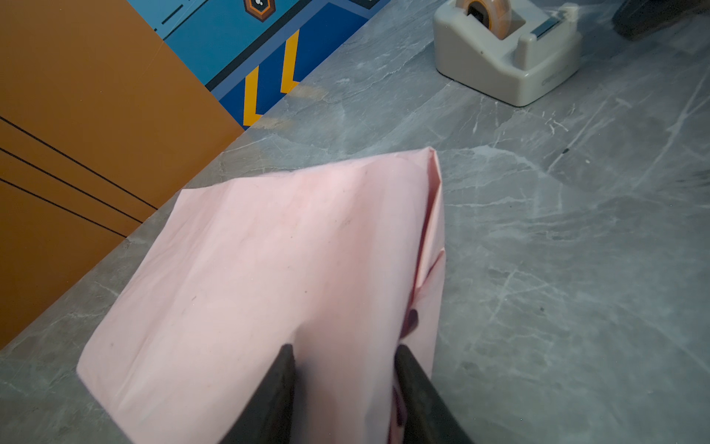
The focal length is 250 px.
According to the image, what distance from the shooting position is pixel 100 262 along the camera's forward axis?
1.372 feet

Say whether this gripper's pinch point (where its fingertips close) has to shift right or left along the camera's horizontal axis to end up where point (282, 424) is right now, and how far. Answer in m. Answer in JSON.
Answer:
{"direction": "left", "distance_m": 0.019}

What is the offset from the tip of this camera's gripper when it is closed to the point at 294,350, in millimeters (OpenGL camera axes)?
(-19, 3, -3)

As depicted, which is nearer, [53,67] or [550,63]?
[550,63]

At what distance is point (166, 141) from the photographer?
39.0 centimetres

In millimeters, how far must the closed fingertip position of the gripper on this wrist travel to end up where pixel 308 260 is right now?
41

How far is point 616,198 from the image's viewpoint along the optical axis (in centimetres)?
13.9

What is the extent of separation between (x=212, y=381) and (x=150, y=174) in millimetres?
415

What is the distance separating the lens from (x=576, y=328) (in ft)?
0.40

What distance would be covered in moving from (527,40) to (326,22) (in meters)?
0.33

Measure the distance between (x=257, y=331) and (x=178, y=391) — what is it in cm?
4.5

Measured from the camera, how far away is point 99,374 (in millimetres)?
143

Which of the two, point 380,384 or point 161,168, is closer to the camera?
point 380,384

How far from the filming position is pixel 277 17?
371mm

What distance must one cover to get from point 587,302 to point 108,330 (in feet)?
0.90

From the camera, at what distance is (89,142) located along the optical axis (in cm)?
34.9

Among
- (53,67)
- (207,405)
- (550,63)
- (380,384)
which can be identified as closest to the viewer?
(380,384)

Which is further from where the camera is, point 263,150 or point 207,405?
point 263,150

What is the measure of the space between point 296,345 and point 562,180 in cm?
17.9

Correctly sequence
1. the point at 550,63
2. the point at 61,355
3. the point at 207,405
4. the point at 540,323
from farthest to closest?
the point at 61,355 → the point at 550,63 → the point at 540,323 → the point at 207,405

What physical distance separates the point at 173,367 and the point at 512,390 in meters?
0.16

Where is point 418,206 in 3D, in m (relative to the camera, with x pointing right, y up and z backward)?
(0.029, 0.004, -0.100)

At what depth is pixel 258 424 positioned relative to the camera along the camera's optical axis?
0.201 feet

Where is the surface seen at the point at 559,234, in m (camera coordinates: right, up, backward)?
(0.122, -0.009, -0.142)

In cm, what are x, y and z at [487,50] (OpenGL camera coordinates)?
(11.2, 12.3, -19.6)

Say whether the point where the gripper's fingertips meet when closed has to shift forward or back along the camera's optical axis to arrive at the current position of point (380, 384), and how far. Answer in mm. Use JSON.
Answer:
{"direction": "back", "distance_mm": 19}

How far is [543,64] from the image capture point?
0.580 ft
